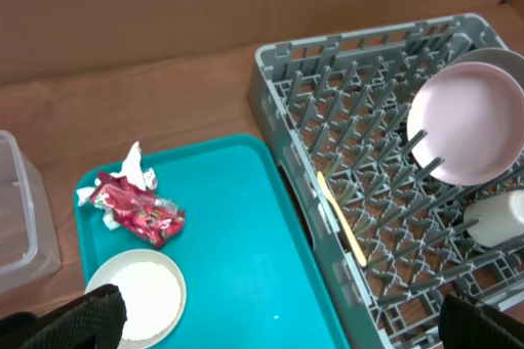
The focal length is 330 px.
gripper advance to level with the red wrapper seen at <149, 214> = 31.1 cm.
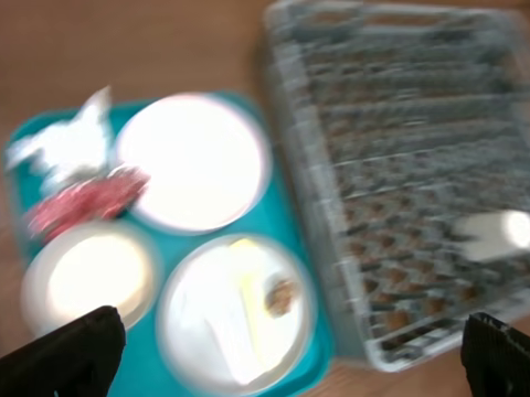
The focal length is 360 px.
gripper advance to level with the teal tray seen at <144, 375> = 19.8 cm.
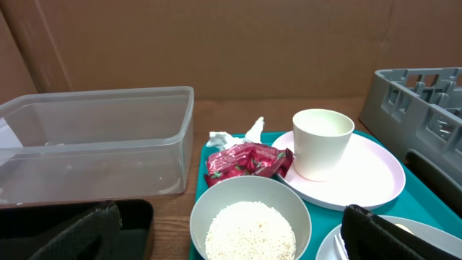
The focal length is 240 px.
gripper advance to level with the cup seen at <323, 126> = 23.4 cm.
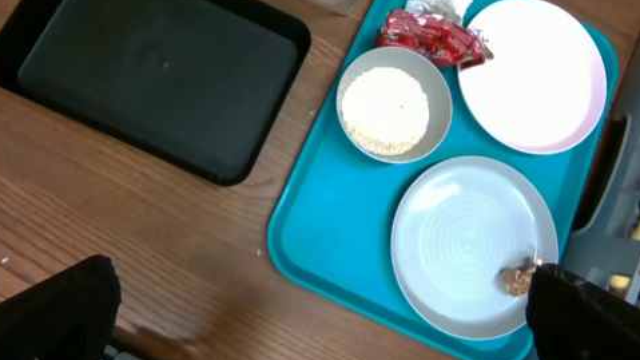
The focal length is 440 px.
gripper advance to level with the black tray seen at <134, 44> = 37.8 cm.
